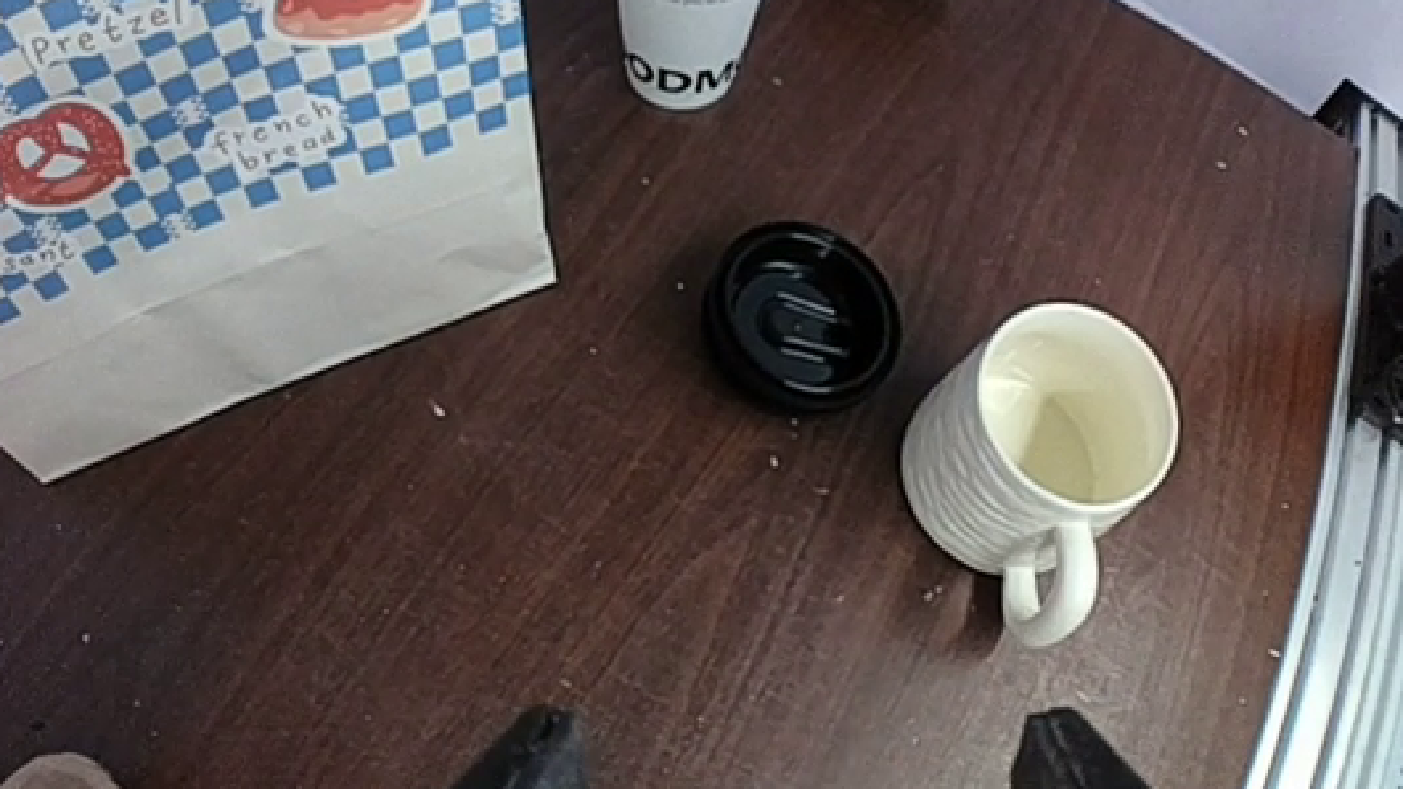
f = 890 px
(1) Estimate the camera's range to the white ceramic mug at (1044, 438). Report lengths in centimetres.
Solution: The camera is 41.1 cm from the white ceramic mug at (1044, 438).
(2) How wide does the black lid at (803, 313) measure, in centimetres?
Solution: 9.0 cm or so.
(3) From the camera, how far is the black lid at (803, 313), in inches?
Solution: 16.0 in, roughly.
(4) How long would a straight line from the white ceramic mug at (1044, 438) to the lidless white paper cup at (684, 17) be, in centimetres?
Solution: Straight line: 26.7 cm.
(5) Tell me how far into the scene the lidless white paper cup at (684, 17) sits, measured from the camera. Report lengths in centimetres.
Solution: It's 41.7 cm away.
